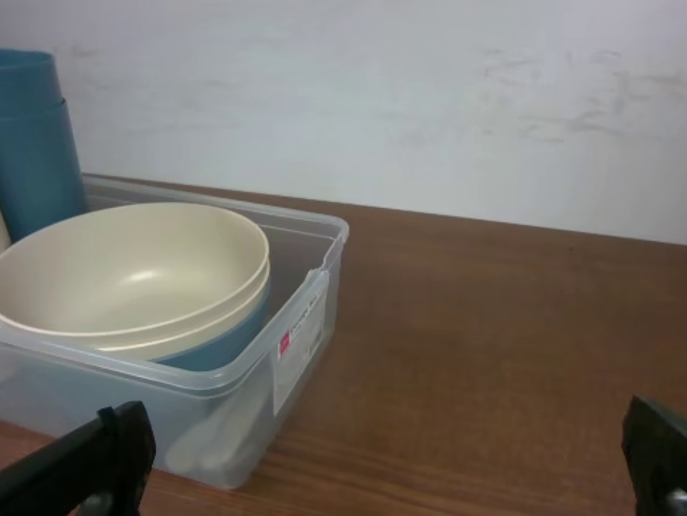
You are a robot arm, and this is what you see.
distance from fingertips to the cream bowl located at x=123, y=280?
0.347 m.
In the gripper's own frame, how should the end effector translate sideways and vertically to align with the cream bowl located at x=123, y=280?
0.207 m left, 0.102 m down.
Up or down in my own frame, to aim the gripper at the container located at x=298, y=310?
Down.
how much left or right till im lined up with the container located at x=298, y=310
0.046 m left.
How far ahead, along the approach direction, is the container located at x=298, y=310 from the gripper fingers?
0.160 m.
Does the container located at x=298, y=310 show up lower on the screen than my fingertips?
No.
